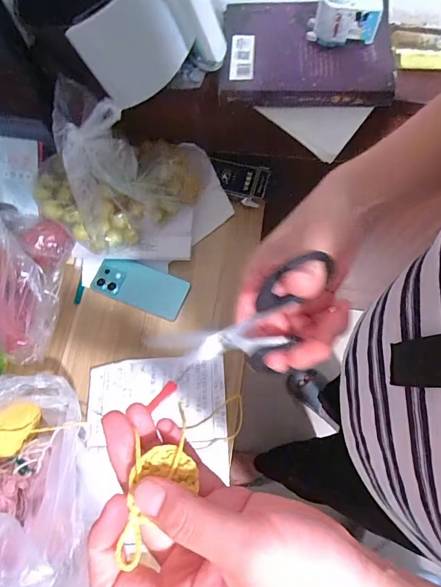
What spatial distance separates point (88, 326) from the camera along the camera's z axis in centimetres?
64.4

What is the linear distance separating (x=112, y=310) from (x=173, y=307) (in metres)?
0.12

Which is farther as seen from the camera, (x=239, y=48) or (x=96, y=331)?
(x=96, y=331)

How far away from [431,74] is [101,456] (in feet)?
2.38

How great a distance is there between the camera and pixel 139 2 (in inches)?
18.24

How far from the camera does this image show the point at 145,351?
660mm

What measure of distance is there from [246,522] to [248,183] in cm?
60.6

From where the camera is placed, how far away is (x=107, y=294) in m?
0.64

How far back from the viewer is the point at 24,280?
518 mm

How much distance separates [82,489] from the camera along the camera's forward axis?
0.51 m

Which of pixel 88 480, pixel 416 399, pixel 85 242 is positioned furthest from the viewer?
pixel 85 242

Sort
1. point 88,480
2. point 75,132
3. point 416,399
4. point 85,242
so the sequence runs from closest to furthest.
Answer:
point 416,399, point 75,132, point 88,480, point 85,242

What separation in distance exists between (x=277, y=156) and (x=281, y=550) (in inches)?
24.67

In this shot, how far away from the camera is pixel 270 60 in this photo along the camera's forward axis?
524 millimetres

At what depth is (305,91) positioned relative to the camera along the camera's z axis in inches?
19.99

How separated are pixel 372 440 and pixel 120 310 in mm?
453

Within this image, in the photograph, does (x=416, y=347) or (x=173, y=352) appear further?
(x=173, y=352)

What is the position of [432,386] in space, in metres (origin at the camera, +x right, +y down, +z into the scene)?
(0.132, 0.058, 0.232)

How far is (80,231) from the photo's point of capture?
61.6 centimetres

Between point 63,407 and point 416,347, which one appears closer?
point 416,347

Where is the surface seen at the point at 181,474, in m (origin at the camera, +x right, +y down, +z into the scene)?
(-0.020, 0.094, 0.193)

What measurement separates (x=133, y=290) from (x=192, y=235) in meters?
0.14

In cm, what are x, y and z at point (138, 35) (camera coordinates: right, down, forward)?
(-11.6, -36.3, 52.6)
